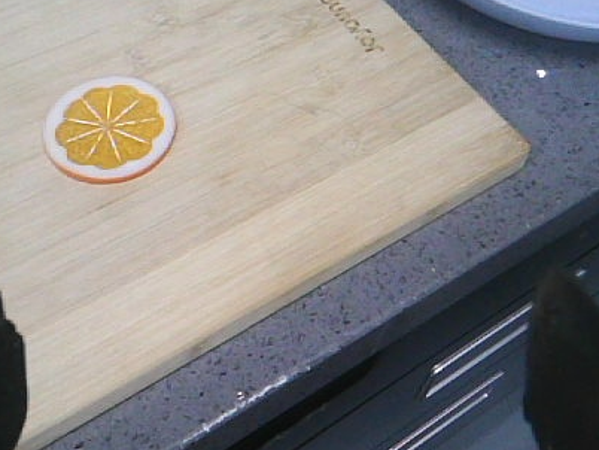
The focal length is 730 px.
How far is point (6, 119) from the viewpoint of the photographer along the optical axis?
32.9cm

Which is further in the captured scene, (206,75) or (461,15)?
(461,15)

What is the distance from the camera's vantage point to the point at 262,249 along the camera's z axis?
30.2cm

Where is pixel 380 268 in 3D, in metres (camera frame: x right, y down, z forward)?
(0.035, 0.019, 0.315)

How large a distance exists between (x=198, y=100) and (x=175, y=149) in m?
0.031

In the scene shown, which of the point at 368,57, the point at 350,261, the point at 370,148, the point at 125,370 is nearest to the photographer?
the point at 125,370

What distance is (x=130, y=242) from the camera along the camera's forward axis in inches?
11.81

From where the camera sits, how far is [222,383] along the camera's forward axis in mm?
287

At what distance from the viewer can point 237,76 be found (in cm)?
34.9

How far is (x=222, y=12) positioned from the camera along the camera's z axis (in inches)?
14.61

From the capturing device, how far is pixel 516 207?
33.4cm

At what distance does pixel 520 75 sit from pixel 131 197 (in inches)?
8.19

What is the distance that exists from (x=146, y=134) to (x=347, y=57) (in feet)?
0.351

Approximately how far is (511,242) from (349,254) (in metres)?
0.077

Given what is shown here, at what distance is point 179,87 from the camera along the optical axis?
344 millimetres

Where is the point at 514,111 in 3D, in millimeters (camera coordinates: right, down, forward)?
(107, -57, 364)

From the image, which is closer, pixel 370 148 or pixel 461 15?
pixel 370 148

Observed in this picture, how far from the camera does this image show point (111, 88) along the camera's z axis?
33.7 centimetres

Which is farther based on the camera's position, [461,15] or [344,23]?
[461,15]

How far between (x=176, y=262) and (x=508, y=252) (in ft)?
0.489

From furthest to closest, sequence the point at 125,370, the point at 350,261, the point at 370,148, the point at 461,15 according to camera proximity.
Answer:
the point at 461,15 > the point at 370,148 > the point at 350,261 > the point at 125,370

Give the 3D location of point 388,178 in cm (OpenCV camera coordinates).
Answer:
(3.9, -2.1, 32.4)

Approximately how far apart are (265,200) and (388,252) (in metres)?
0.058
